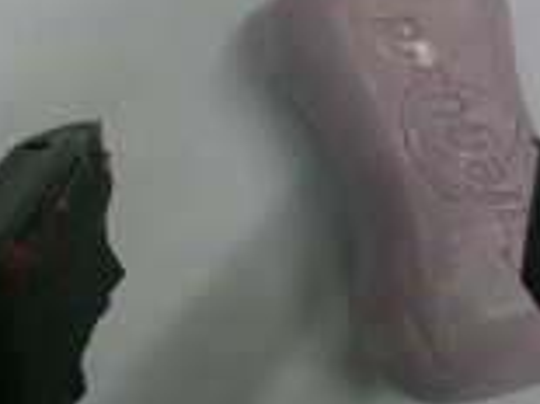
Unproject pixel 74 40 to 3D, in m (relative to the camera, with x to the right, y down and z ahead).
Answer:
(-0.046, -0.038, 0.173)

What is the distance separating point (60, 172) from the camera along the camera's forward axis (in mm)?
88

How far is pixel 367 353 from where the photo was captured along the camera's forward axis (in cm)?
14.9

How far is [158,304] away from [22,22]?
0.073 m

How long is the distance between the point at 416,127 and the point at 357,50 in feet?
0.061

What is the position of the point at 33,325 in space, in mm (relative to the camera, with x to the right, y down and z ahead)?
(-24, 12, 75)

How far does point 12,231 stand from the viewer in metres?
0.076

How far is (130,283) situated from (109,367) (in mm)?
18

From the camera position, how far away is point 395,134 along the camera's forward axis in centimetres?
14.1

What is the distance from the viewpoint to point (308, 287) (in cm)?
16.6

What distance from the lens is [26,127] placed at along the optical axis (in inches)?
6.66

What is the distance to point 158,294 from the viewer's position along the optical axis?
16.4 centimetres

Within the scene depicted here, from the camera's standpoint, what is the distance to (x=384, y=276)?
0.142 metres

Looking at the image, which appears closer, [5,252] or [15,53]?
[5,252]

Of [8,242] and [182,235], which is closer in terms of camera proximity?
[8,242]

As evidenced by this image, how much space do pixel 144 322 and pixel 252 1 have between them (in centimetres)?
7.8

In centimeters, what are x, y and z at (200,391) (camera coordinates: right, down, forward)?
(-1.5, 4.0, 16.1)

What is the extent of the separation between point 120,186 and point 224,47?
4.0cm

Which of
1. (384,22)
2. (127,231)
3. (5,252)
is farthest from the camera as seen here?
(127,231)

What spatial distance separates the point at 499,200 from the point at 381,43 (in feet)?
0.120

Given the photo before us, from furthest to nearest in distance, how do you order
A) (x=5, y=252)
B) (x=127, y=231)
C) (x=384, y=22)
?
1. (x=127, y=231)
2. (x=384, y=22)
3. (x=5, y=252)

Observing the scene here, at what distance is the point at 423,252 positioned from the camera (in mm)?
138
